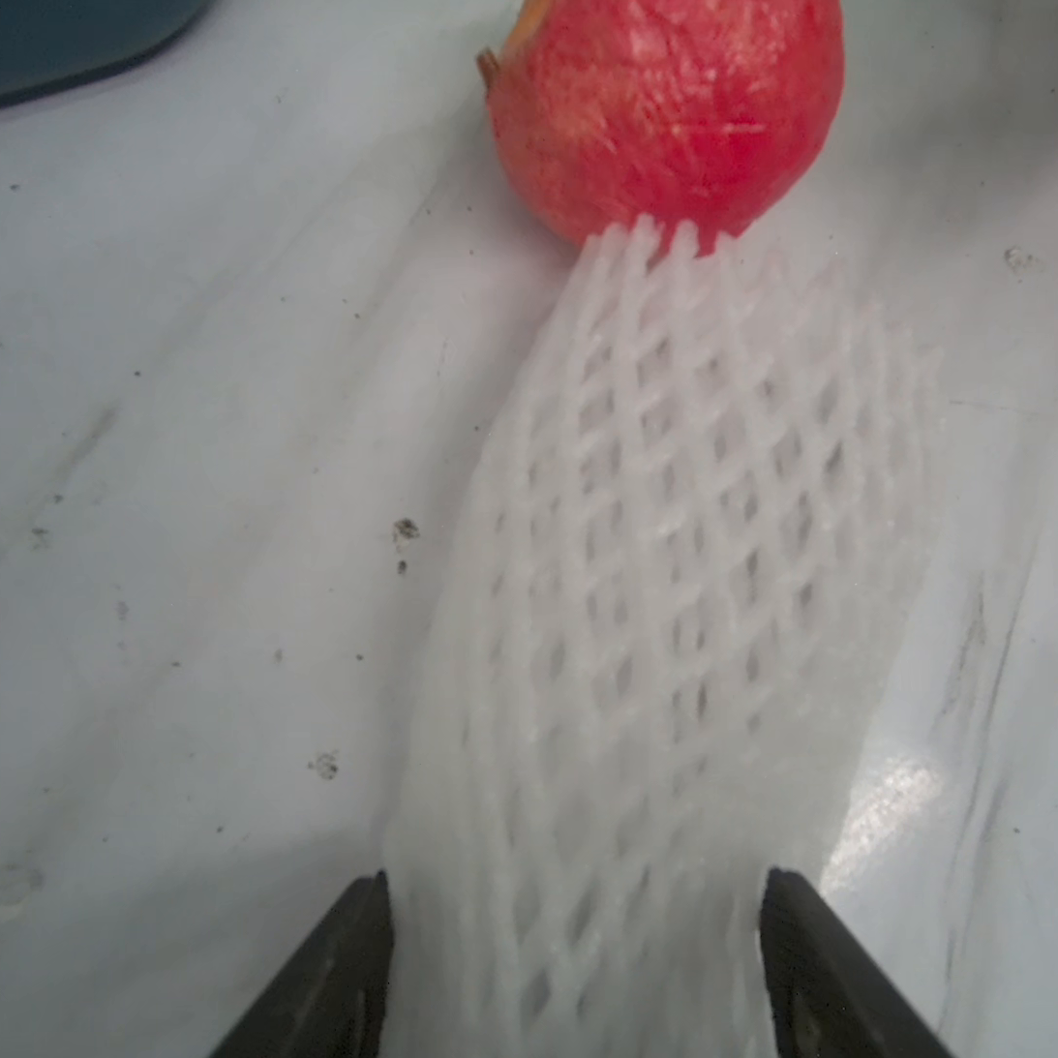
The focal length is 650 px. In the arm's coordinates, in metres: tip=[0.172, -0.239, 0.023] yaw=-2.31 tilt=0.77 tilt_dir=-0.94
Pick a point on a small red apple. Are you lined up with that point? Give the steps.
Small red apple: at (663, 89)
Going straight down, the gripper lands at: (567, 891)
Error right in the image ≈ 0.006 m
Error up in the image ≈ 0.104 m
Image right, in the arm's axes = (cos(yaw), sin(yaw)) = (cos(-2.31), sin(-2.31)) = (-0.674, -0.739)
Image up, in the arm's axes = (-sin(yaw), cos(yaw)) = (0.739, -0.674)
Move = error right × image right + error up × image up = 0.006 × (-0.674, -0.739) + 0.104 × (0.739, -0.674) = (0.073, -0.075) m
Target = tip + move = (0.172, -0.239) + (0.073, -0.075) = (0.245, -0.314) m
Length of the move = √(0.073² + (-0.075)²) = 0.105 m
Lined up (within 0.02 m)? 0.105 ≥ 0.02, so no
